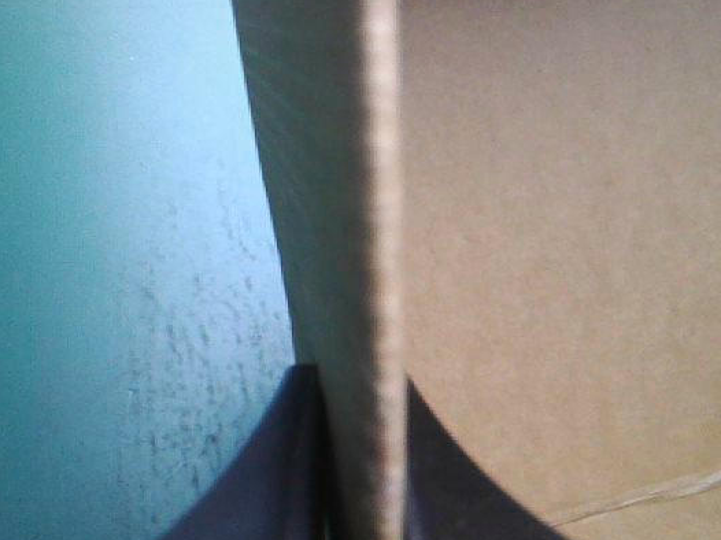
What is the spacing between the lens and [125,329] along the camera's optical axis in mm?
346

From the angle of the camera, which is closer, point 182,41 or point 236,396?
point 236,396

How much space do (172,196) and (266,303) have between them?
0.083 m

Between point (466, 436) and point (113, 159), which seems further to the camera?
point (113, 159)

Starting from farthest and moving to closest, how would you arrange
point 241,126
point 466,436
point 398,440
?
point 241,126 > point 466,436 > point 398,440

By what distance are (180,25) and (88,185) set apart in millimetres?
130

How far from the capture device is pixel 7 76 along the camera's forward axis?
1.280ft

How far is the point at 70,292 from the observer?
34.8cm

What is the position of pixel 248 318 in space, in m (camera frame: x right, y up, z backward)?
(-0.060, -0.026, -0.361)

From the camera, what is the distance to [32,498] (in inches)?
12.17

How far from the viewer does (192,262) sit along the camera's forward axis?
1.206ft

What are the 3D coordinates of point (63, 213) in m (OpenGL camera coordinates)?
(-0.161, 0.031, -0.364)

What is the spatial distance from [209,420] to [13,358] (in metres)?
0.099

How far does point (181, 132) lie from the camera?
15.69 inches

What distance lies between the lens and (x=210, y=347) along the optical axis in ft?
1.152

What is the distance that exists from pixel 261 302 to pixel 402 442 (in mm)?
283

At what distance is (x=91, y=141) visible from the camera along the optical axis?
15.13 inches

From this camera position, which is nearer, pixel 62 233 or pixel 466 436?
pixel 466 436

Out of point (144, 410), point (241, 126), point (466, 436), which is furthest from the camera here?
point (241, 126)

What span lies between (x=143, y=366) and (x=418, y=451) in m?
0.280

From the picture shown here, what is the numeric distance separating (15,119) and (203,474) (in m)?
0.226

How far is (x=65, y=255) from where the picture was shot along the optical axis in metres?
0.355

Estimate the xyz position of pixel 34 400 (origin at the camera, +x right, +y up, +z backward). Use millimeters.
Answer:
(-155, -62, -325)
